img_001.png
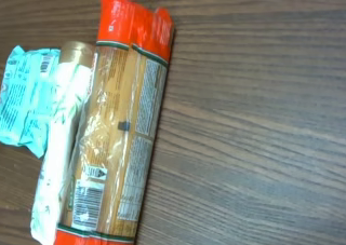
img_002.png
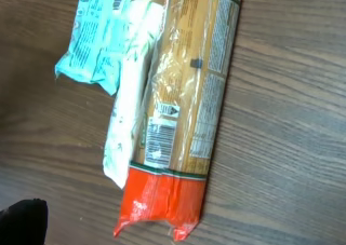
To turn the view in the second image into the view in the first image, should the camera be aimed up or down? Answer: up
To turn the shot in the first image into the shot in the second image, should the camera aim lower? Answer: yes
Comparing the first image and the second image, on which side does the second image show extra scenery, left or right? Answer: left
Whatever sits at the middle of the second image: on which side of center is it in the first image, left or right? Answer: left
